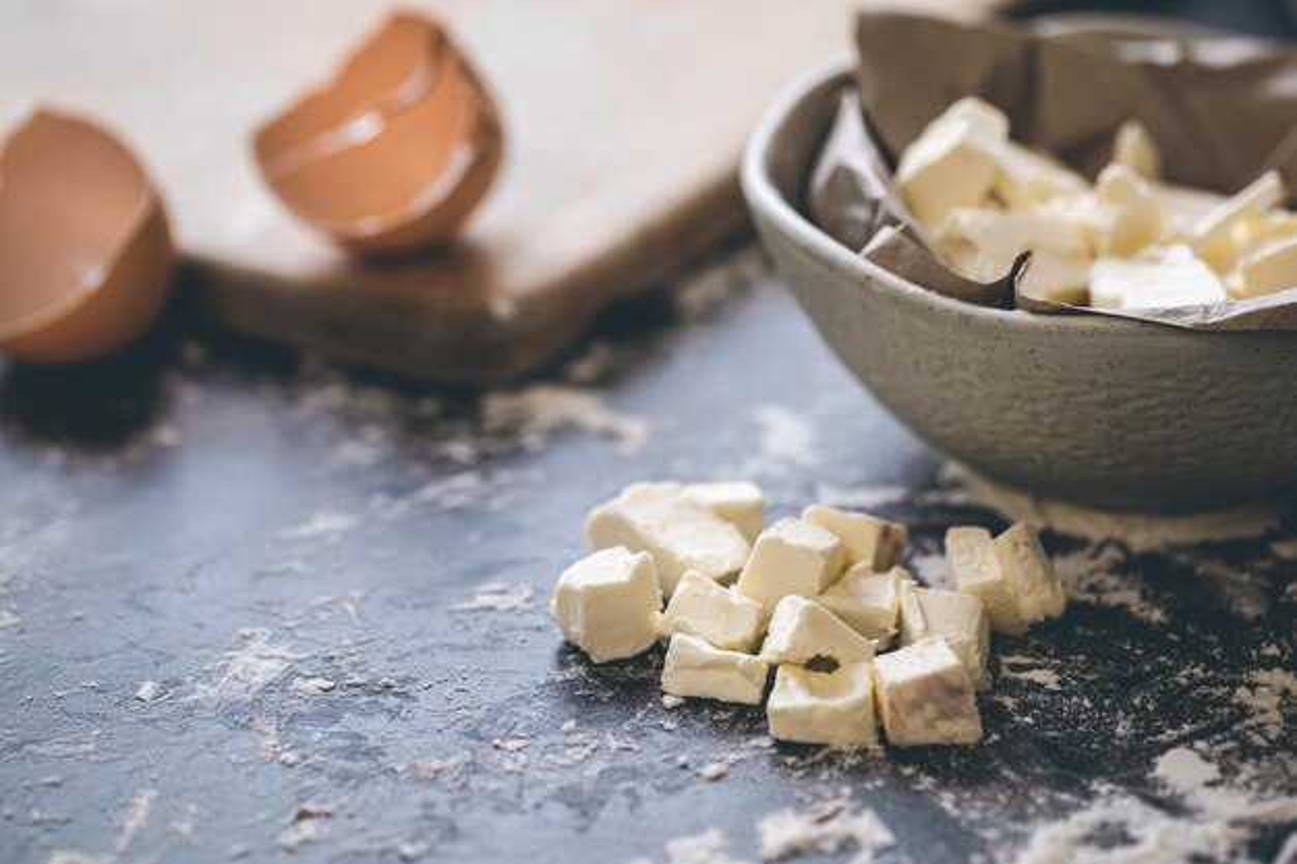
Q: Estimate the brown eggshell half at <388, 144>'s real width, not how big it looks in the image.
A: It's about 4.5 centimeters across.
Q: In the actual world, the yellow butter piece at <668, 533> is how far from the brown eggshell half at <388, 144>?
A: About 14.5 centimeters, straight-line.
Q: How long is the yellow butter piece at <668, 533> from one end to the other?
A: That's around 3.0 centimeters.
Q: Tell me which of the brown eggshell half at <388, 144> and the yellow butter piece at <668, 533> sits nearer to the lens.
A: the yellow butter piece
